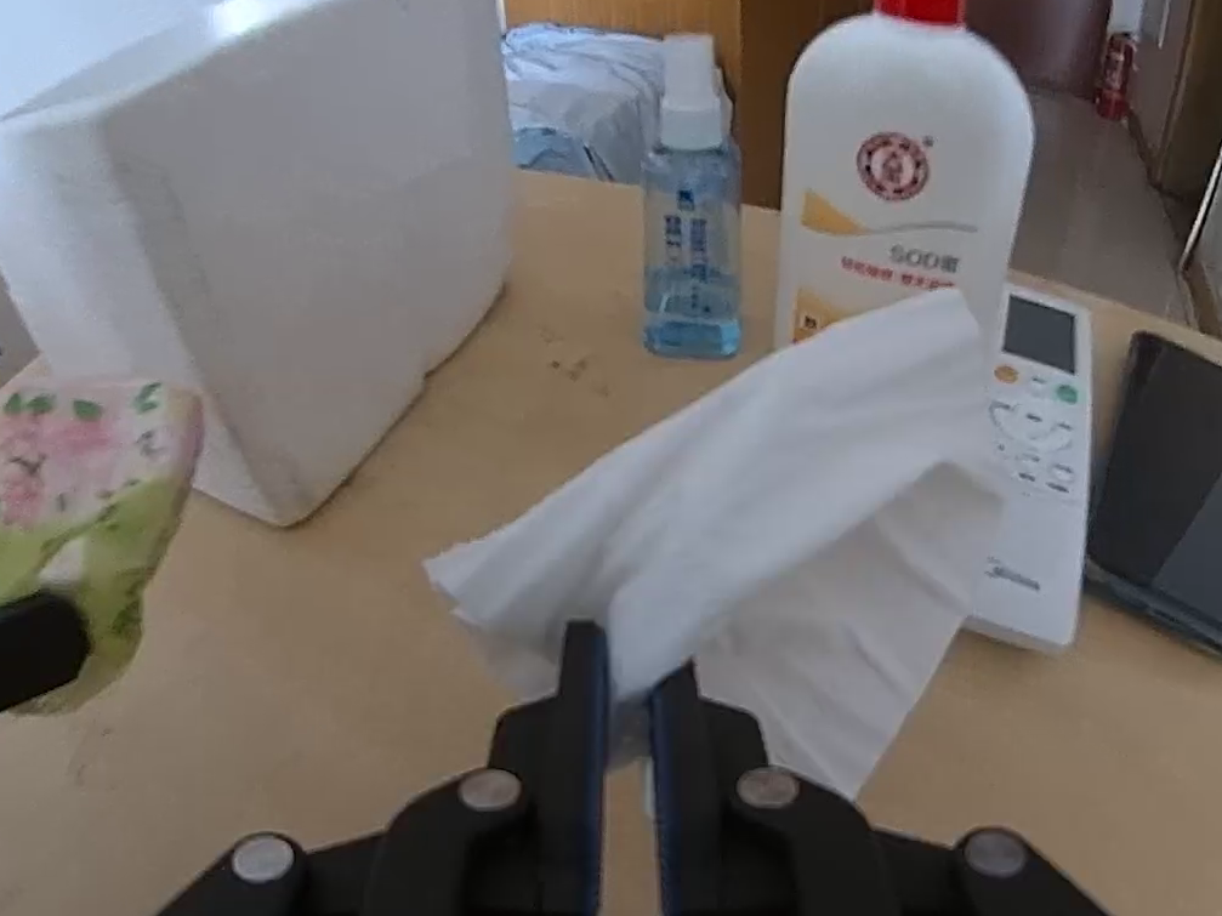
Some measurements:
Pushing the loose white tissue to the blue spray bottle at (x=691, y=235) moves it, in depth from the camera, farther
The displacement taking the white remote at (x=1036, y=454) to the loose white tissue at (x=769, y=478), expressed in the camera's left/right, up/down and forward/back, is 4.7 inches left, 0.1 inches down and 4.4 inches back.
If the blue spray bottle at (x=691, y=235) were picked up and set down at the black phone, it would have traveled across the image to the right.
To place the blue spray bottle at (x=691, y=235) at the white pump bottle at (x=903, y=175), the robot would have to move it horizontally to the right in the image.
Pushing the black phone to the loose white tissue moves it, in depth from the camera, closer
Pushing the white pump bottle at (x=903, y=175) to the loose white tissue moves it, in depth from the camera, closer
